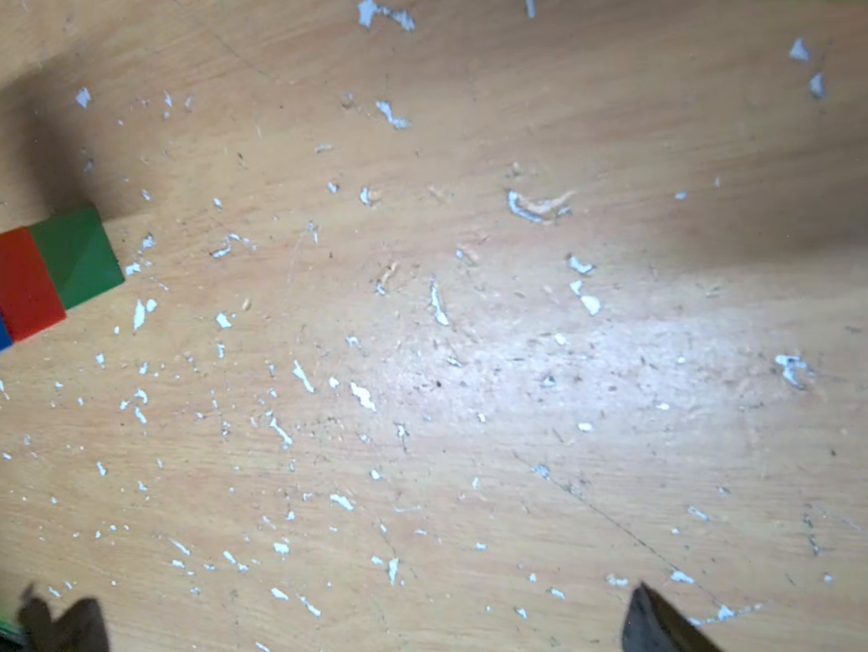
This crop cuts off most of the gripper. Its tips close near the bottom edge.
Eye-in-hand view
Sideways adjustment for the lime brick at (71, 240)?

left by 10.6 centimetres

How much farther forward along the tool axis is the lime brick at (71, 240) than the fingertips?

13.3 centimetres

